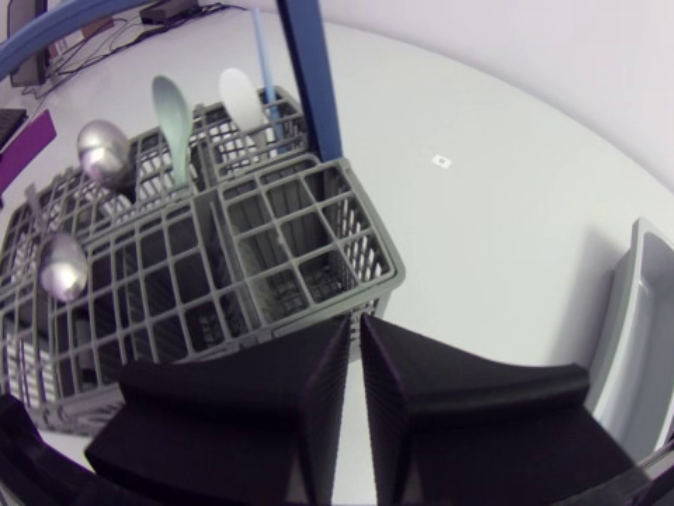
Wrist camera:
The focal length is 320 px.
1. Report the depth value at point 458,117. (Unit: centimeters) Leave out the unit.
35.0
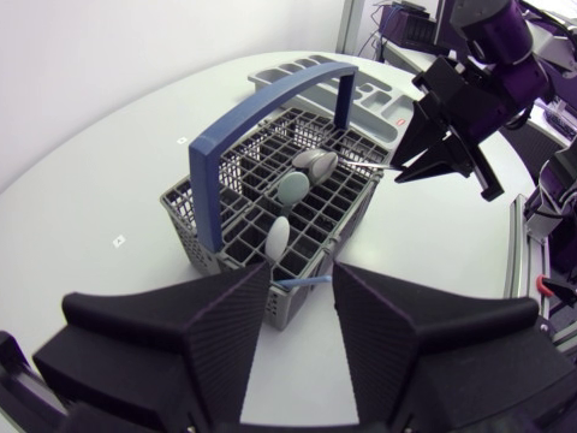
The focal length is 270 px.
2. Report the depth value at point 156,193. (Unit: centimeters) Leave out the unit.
39.2
